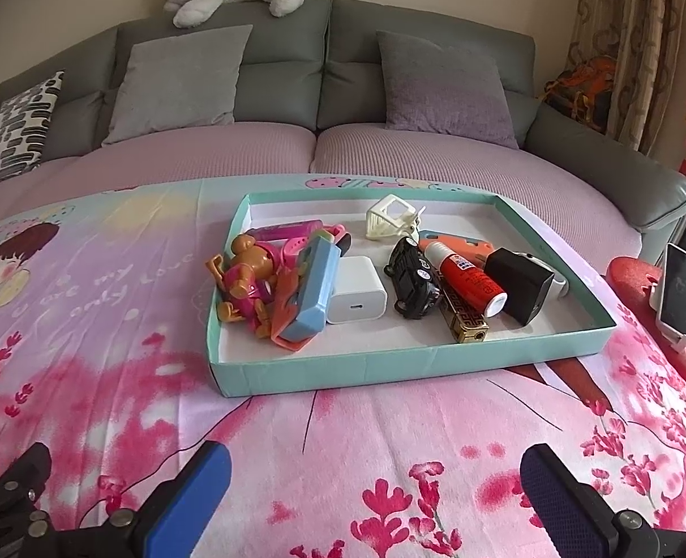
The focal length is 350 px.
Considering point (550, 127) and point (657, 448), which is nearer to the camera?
point (657, 448)

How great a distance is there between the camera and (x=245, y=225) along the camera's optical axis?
34.1 cm

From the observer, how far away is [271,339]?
0.225m

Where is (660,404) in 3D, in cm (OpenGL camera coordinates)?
(25.1, -8.6, -17.6)

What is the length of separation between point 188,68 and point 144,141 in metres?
0.274

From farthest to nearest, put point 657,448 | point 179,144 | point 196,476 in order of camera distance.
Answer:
point 179,144 > point 657,448 > point 196,476

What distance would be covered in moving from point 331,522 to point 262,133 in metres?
0.796

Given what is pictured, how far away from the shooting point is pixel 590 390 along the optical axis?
0.626 feet

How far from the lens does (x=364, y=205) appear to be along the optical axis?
0.379 meters

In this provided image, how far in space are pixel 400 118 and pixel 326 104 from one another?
277 millimetres

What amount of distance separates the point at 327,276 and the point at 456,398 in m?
0.108

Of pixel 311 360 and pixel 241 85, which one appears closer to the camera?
pixel 311 360

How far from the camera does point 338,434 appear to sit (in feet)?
0.554

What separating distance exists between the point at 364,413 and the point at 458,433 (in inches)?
2.14

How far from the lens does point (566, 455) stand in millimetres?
153

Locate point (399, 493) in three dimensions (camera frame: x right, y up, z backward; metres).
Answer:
(0.026, -0.101, -0.141)

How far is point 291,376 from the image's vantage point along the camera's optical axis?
0.184 meters

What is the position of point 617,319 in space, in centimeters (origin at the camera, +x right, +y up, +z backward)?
(26.0, -2.7, -25.6)

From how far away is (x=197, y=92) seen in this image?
821mm

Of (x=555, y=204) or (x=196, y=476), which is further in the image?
(x=555, y=204)

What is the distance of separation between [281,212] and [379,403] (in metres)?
0.248

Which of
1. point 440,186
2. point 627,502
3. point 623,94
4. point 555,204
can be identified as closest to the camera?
point 627,502

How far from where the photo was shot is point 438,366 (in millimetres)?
196
